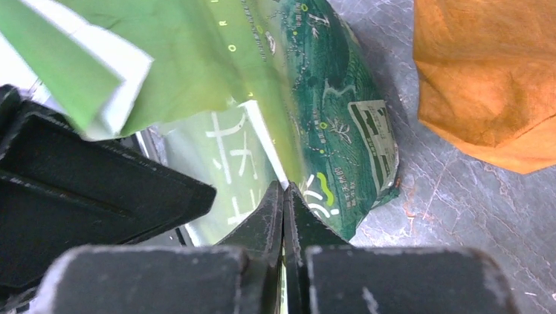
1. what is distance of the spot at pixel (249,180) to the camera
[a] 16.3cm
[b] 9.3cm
[a] 16.3cm
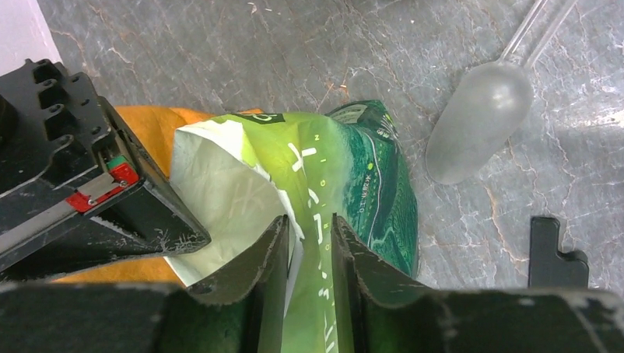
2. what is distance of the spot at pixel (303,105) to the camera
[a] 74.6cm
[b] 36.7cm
[b] 36.7cm
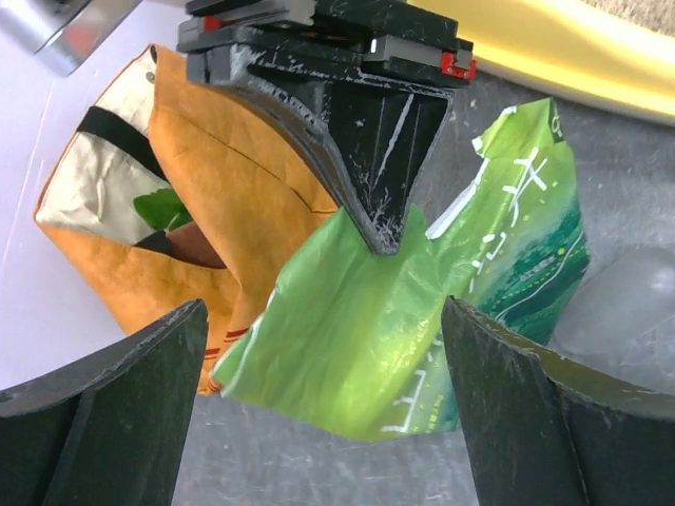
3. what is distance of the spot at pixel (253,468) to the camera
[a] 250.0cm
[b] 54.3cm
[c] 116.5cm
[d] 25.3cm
[b] 54.3cm
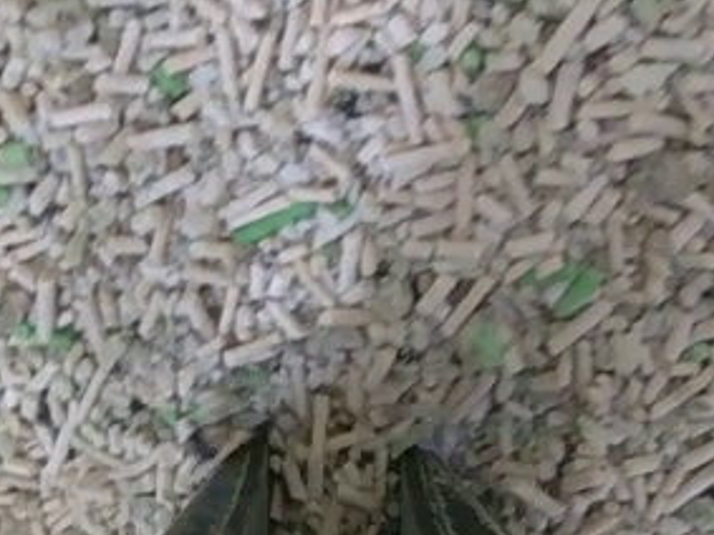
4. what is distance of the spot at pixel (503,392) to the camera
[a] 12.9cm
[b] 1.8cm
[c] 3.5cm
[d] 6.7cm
[a] 12.9cm
